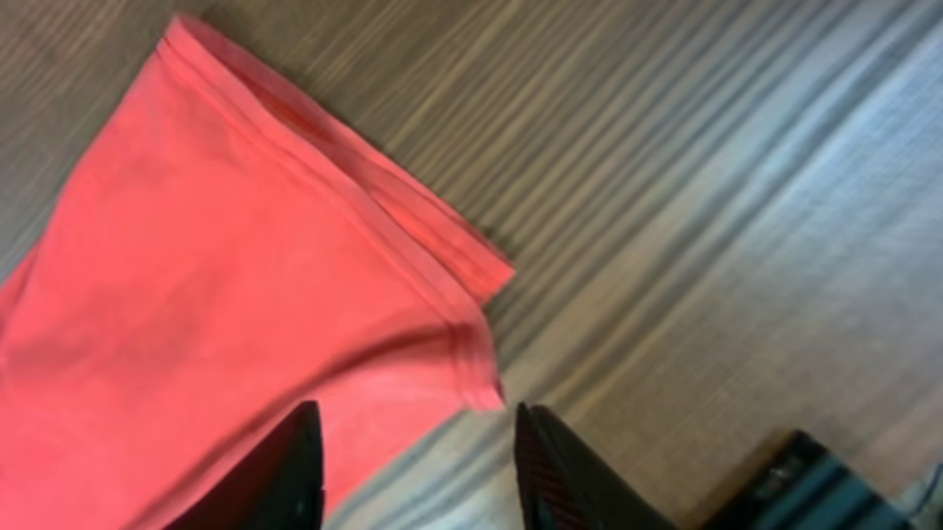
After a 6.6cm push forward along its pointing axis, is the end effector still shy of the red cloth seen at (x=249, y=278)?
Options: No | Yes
Yes
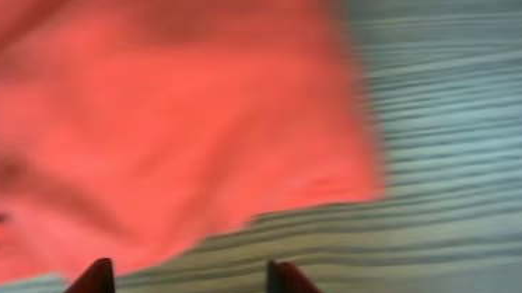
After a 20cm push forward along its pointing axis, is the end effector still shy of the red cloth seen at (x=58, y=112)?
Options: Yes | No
No
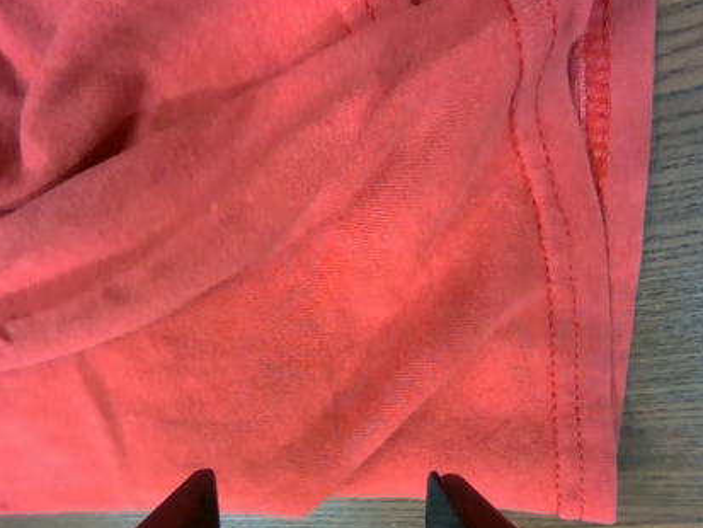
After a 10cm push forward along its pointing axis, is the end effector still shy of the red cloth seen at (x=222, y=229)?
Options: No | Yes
No
